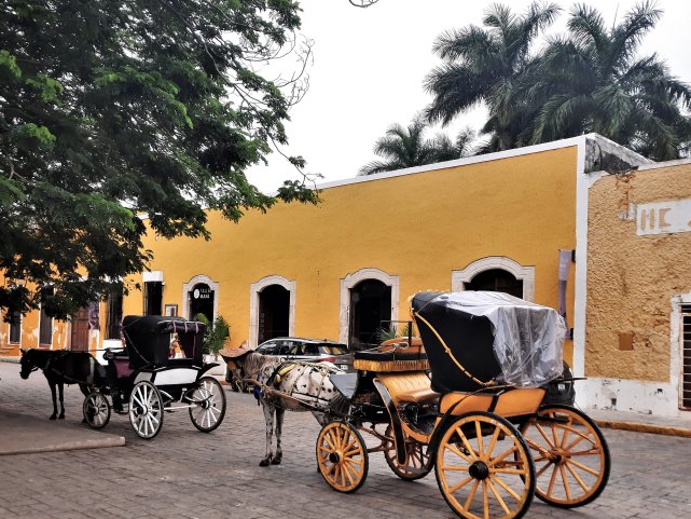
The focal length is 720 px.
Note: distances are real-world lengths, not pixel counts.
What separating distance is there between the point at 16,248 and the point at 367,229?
9597 millimetres

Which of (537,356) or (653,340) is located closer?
(537,356)

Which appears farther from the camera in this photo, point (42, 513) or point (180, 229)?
point (180, 229)

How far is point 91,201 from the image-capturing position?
27.0 feet

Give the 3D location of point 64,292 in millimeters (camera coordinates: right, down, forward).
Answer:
(-4703, 559, 11963)

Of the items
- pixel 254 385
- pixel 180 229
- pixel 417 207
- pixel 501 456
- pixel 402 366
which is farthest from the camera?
pixel 417 207

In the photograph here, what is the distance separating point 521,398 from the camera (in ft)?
19.1

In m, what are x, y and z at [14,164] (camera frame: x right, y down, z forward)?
(-4.28, -1.23, 9.27)

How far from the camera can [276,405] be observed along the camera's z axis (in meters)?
7.65

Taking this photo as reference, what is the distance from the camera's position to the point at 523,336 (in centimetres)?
584

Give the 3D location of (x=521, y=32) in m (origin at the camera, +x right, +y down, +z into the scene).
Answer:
(6.76, -8.71, 28.19)

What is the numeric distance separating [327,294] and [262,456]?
1082cm

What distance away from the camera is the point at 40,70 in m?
9.13

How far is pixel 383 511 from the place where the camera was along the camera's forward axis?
593cm

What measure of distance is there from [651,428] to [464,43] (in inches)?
784

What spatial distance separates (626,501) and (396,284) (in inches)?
437

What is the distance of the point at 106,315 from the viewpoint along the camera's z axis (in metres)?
25.5

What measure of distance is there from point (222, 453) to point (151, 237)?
17383mm

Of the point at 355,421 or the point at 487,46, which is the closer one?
the point at 355,421

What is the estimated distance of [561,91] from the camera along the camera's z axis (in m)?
26.0

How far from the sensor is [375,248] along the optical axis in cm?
1805

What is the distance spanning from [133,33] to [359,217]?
9.56 metres

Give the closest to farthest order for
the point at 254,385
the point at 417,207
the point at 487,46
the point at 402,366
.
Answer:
the point at 402,366 → the point at 254,385 → the point at 417,207 → the point at 487,46
